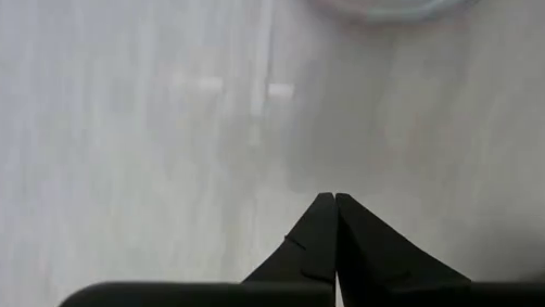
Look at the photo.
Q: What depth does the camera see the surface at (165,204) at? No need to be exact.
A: 7 inches
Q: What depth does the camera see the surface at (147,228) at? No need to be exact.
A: 7 inches
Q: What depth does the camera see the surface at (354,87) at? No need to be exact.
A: 6 inches
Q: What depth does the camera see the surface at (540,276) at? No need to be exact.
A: 6 inches
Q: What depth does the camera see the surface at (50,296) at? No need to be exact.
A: 7 inches
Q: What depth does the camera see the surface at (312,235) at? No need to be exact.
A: 3 inches
